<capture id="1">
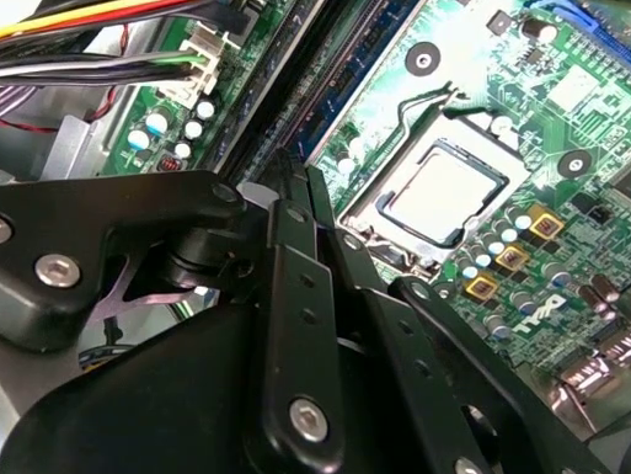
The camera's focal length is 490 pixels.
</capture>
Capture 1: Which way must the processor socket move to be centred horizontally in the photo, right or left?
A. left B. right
A.

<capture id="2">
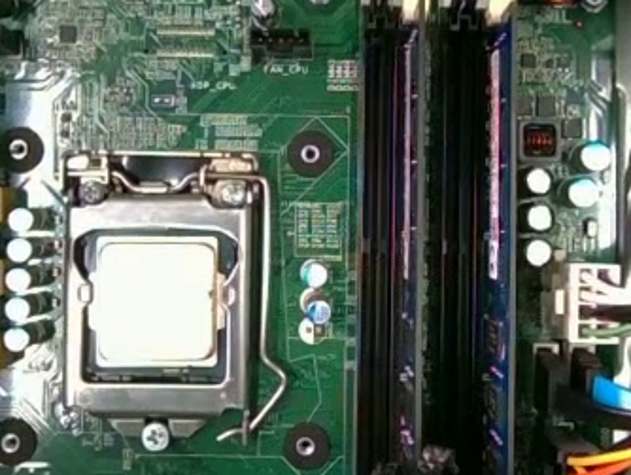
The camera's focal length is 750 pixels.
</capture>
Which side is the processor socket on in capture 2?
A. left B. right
A.

